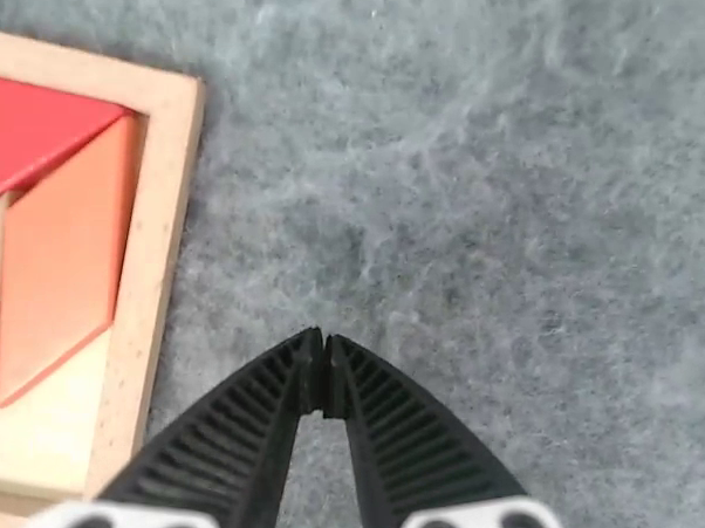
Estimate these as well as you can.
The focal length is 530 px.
[INFO] the spot at pixel <18, 457> distance from the square wooden tray at <153, 276> (centimetres): 6
[INFO] viewer distance to the square wooden tray at <153, 276> (centimetres): 12
[INFO] the spot at pixel <429, 164> depth (from camera) (centimetres): 13
[INFO] range to the spot at pixel <591, 343> (centimetres): 14
[INFO] the spot at pixel <580, 321> distance from lens (centimetres): 14
[INFO] lens-to-spot at pixel <18, 457> distance (centimetres): 14
[INFO] distance from camera to the spot at pixel <316, 13> (centimetres): 13
